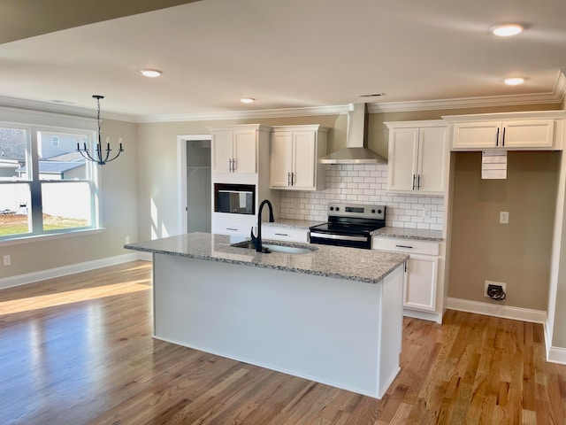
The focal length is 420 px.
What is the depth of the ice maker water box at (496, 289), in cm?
452.9
